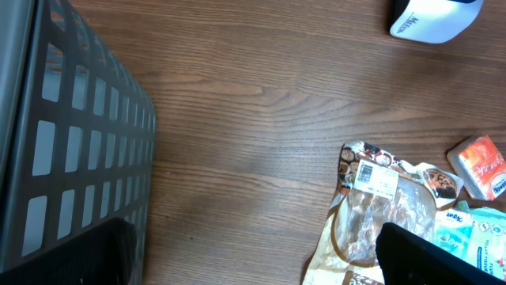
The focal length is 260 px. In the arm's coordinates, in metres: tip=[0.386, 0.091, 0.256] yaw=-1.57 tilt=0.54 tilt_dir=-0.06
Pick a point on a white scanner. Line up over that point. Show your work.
White scanner: pixel (431, 20)
Where the gripper would land: (245, 183)
Offset right in the picture ≈ 0.236 m
Offset up in the picture ≈ 0.215 m
Picture right, in the arm's axes = (cos(yaw), sin(yaw)) = (cos(-1.57), sin(-1.57)) = (0.001, -1.000)
Picture up, in the arm's axes = (-sin(yaw), cos(yaw)) = (1.000, 0.001)
Move = offset right × picture right + offset up × picture up = 0.236 × (0.001, -1.000) + 0.215 × (1.000, 0.001) = (0.215, -0.236) m
Target = tip + move = (0.386, 0.091) + (0.215, -0.236) = (0.601, -0.145) m
Distance to move = √(0.215² + (-0.236)²) = 0.319 m
Already lined up (within 0.02 m)? 0.319 ≥ 0.02, so no
